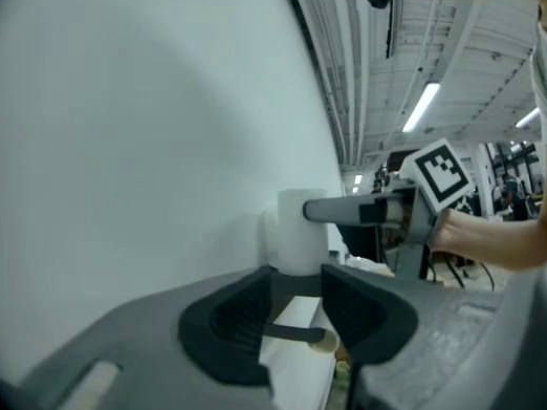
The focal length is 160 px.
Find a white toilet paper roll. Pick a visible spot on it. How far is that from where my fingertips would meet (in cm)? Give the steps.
Where the fingertips would meet: at (300, 262), depth ≈ 11.0 cm
White toilet paper roll: at (301, 240), depth ≈ 16.3 cm
Ahead = object depth - fingertip depth = 16.3 - 11.0 = 5.3 cm
Right of the fingertips ≈ 0.4 cm
Down from the fingertips ≈ 0.1 cm
Total distance = √(ahead² + right² + down²) = √(5.3² + 0.4² + 0.1²) = 5.3 cm
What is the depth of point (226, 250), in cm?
13.6
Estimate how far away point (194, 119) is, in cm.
11.3
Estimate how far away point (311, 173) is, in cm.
52.9
